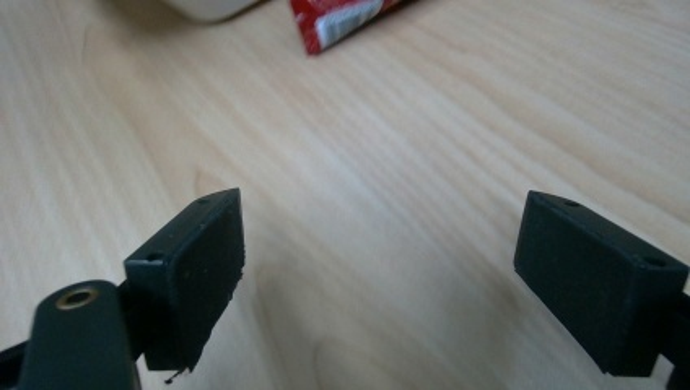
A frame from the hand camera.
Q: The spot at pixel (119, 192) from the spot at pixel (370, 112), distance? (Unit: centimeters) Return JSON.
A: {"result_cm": 10.4}
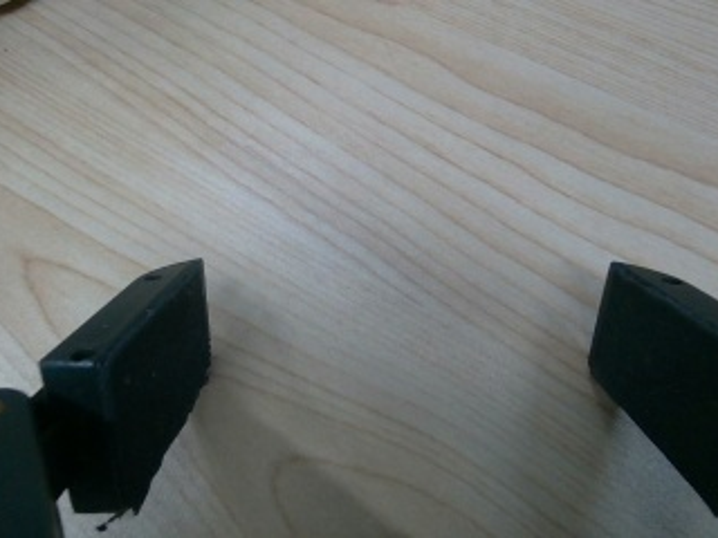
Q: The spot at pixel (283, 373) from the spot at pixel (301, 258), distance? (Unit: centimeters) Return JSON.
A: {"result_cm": 2.8}
